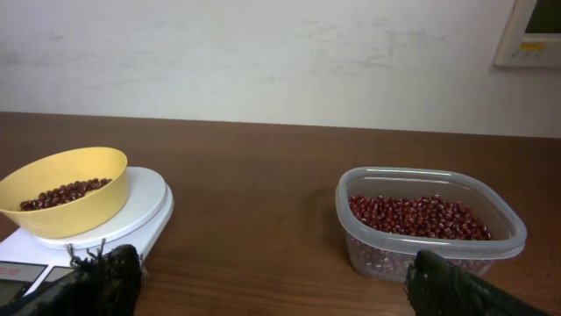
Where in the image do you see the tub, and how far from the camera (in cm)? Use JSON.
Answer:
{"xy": [421, 219], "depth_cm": 30.4}

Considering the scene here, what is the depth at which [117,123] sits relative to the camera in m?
0.63

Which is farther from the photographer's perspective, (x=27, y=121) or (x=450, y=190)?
(x=27, y=121)

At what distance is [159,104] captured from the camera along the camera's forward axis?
2.101 ft

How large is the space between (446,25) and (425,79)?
9.8 centimetres

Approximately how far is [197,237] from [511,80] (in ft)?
2.05

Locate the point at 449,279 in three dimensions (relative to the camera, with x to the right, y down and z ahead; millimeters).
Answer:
(46, 32, 75)

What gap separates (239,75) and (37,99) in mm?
499

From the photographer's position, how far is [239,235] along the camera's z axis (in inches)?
13.30

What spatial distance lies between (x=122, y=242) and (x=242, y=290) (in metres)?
0.14

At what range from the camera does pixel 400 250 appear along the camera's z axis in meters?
0.23

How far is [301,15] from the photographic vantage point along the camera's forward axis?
521 mm

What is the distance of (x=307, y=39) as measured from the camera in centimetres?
54.1

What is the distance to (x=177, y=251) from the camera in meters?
0.32

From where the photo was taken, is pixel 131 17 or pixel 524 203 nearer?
pixel 524 203

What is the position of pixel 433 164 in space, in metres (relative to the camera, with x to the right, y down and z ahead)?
(0.267, 0.012, 0.487)

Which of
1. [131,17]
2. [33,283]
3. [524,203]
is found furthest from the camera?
[131,17]

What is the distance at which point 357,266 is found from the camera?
28.6cm
